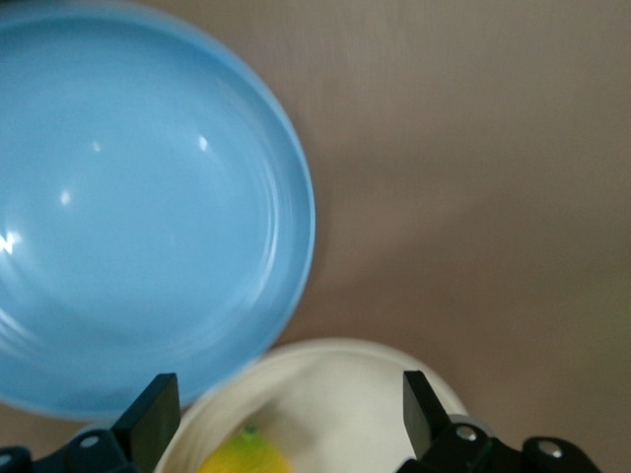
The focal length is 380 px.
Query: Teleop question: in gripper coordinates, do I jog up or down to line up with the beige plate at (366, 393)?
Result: Down
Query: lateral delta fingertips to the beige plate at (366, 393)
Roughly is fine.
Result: 0.04 m right
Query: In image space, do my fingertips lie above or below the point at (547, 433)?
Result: Above
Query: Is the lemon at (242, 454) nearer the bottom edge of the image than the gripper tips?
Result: Yes
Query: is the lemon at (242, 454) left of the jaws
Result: Yes
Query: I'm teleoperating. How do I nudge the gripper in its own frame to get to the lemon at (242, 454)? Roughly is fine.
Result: 0.03 m left; 0.06 m down; 0.03 m forward
